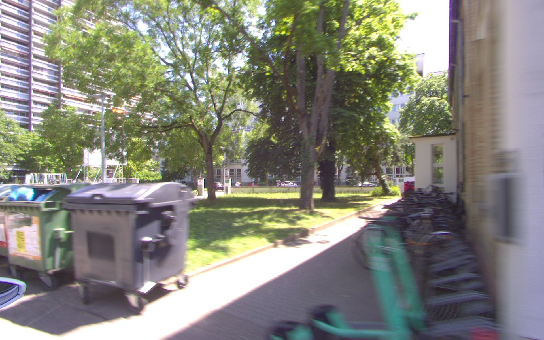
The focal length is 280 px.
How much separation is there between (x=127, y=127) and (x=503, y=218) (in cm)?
1559

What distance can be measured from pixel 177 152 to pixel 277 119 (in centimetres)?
921

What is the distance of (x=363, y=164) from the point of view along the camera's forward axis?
79.2 feet

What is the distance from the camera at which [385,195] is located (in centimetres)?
2382

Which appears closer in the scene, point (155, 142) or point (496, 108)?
point (496, 108)

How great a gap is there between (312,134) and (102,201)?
9310mm

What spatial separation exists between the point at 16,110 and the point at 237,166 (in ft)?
184

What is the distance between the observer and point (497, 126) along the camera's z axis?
385 cm

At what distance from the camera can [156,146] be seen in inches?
835

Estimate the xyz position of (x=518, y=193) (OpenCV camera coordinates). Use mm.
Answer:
(1647, 117, 1859)

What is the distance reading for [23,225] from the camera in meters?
3.89

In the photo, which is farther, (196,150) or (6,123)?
(6,123)

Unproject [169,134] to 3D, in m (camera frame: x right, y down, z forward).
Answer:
(-6.76, -2.54, 18.22)

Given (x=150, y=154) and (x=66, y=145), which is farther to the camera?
(x=150, y=154)

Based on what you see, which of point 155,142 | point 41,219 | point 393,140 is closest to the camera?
point 41,219

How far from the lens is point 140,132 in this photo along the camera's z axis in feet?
52.1

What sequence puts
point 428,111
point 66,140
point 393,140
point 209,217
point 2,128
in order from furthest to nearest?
1. point 2,128
2. point 428,111
3. point 393,140
4. point 66,140
5. point 209,217

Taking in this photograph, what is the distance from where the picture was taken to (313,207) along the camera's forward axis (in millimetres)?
11507

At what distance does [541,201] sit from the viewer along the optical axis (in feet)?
5.65

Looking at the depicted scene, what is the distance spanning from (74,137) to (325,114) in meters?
12.3

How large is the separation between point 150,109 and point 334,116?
932 centimetres

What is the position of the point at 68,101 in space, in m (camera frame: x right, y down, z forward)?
(-10.38, -3.60, 14.21)

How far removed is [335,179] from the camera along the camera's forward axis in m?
18.3
